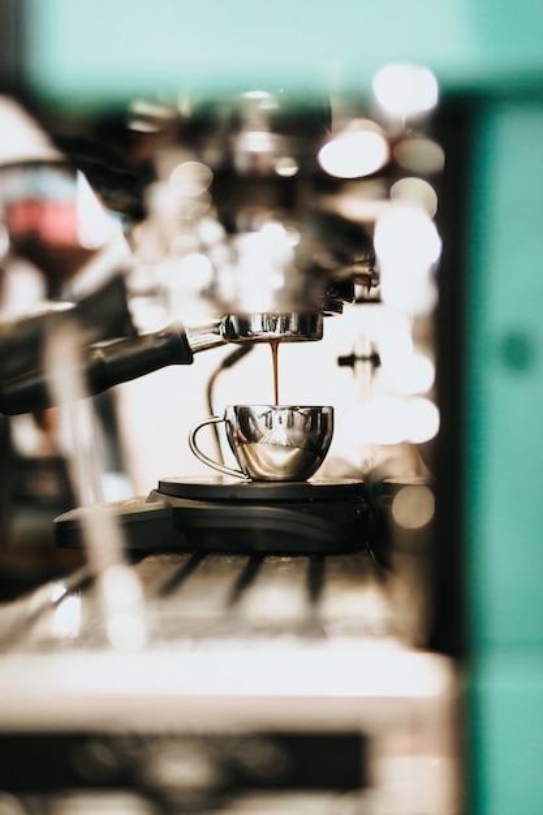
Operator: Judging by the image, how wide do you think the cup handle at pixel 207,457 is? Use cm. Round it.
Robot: I'd put it at 3 centimetres.
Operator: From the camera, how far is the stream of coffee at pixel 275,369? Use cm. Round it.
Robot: 90 centimetres.
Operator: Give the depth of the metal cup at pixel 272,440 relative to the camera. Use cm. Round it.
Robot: Estimated at 86 centimetres.
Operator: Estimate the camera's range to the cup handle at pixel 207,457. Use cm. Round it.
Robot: Approximately 89 centimetres.
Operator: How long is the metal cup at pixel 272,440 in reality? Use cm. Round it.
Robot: 9 centimetres, roughly.
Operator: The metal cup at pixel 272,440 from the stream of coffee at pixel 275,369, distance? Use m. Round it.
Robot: Estimated: 0.06 metres.
